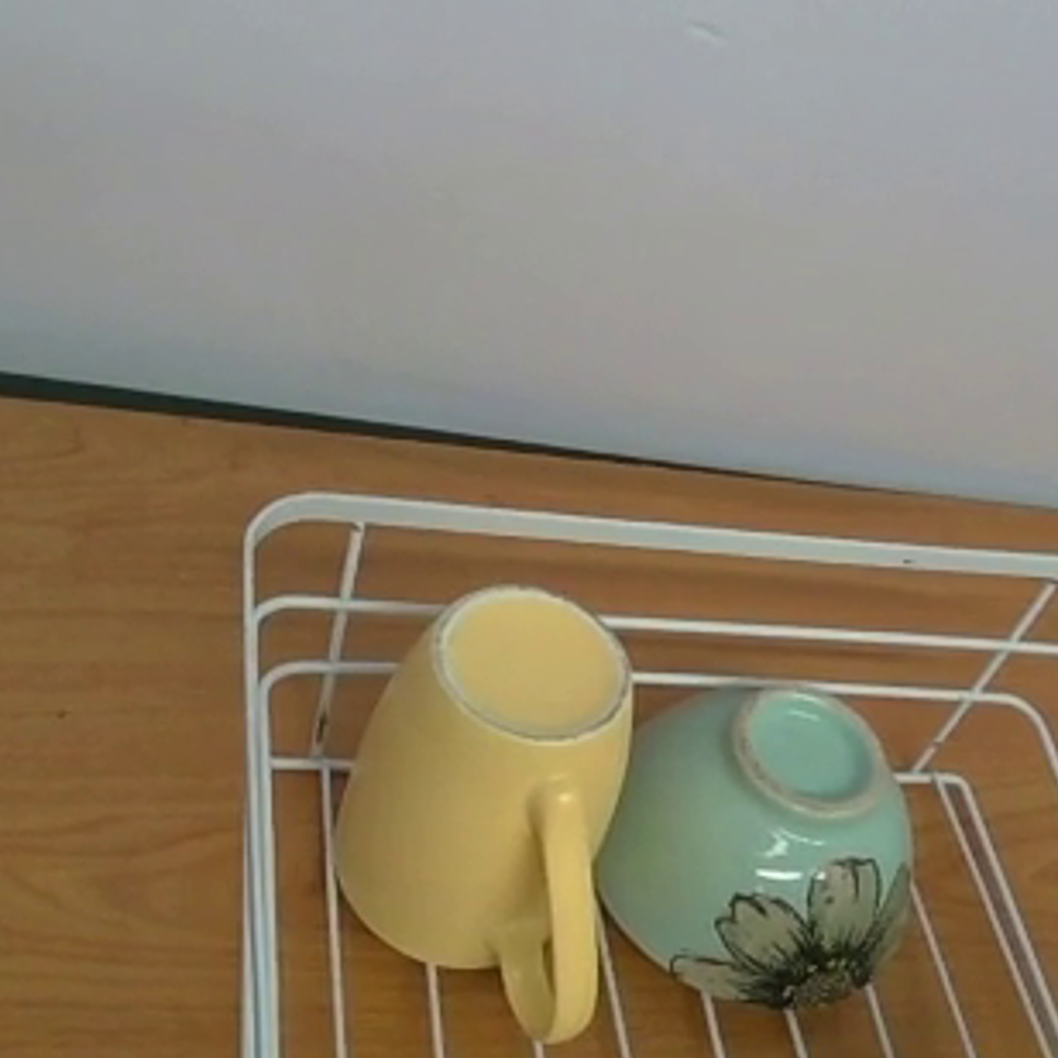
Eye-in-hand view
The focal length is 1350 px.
Q1. need distance the pale mint bowl at x=753, y=863 to the yellow cup at x=492, y=750
A rough figure will do.
A1. approx. 11 centimetres

Q2. How long is the yellow cup at its longest point? A rough figure will do.
A2. approx. 12 centimetres

Q3. Compare the depth of the pale mint bowl and the yellow cup. Which is farther?
A3. the pale mint bowl

